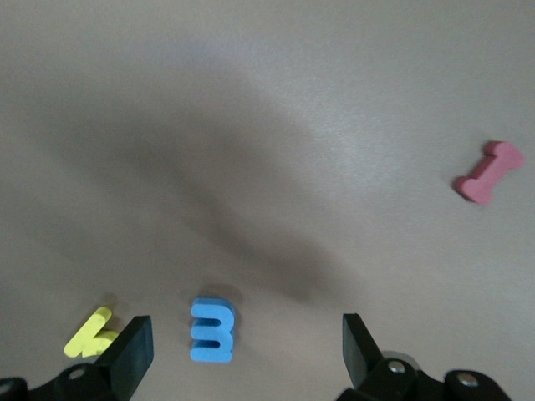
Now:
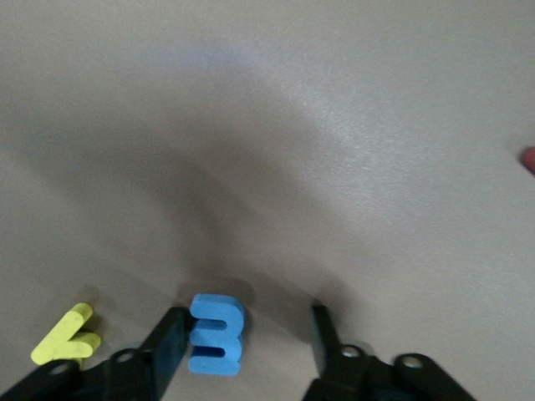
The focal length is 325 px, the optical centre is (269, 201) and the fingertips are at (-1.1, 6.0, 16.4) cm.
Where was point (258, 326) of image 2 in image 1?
[247, 322]
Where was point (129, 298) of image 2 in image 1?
[141, 302]
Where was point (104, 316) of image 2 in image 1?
[121, 316]
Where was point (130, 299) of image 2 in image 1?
[142, 302]
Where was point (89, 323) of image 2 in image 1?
[109, 323]
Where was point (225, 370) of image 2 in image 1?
[220, 358]
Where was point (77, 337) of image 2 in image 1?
[100, 335]
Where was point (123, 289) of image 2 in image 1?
[136, 295]
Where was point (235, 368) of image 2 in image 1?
[228, 356]
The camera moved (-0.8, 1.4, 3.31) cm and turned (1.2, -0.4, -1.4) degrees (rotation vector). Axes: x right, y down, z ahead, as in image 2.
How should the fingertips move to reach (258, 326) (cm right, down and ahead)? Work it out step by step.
Match in image 1: (247, 322)
Lens distortion: small
With the camera's turn undone = (247, 322) rotated by (-1.2, 0.4, 1.4) degrees = (246, 329)
Shift in x = 246 - 258 = -12 px
Pixels from centre = 246 - 269 = -23 px
Depth = (focal length · move right - pixels from centre · move ahead) / shift = (325 · (-0.8) - (-23) · 3.31) / (-12) = (-260 - (-76.13)) / (-12) = -183.87 / (-12) = 15.3 cm
Right of the camera = (x - centre x) · depth / focal length = (258 - 269) · 15.3 / 325 = -0.5 cm
Down from the camera = (y - centre y) · depth / focal length = (326 - 201) · 15.3 / 325 = 5.9 cm
Offset = (right, down, depth) - fingertips = (-0.5, 5.9, 15.3) - (-1.1, 6.0, 16.4) = (0.6, -0.1, -1.1) cm
Between the fingers? yes
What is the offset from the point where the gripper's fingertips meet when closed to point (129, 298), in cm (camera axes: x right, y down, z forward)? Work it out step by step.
Match in image 1: (141, 302)
Lens distortion: small
With the camera's turn undone = (141, 302) rotated by (-1.2, 0.4, 1.4) degrees = (140, 306)
Shift in x = 140 - 129 = 11 px
Pixels from centre = 140 - 269 = -129 px
Depth = (focal length · move right - pixels from centre · move ahead) / shift = (325 · (-0.8) - (-129) · 3.31) / 11 = (-260 - (-426.99)) / 11 = 166.99 / 11 = 15.2 cm
Right of the camera = (x - centre x) · depth / focal length = (129 - 269) · 15.2 / 325 = -6.5 cm
Down from the camera = (y - centre y) · depth / focal length = (298 - 201) · 15.2 / 325 = 4.5 cm
Offset = (right, down, depth) - fingertips = (-6.5, 4.5, 15.2) - (-1.1, 6.0, 16.4) = (-5.4, -1.5, -1.2) cm
Between the fingers? no
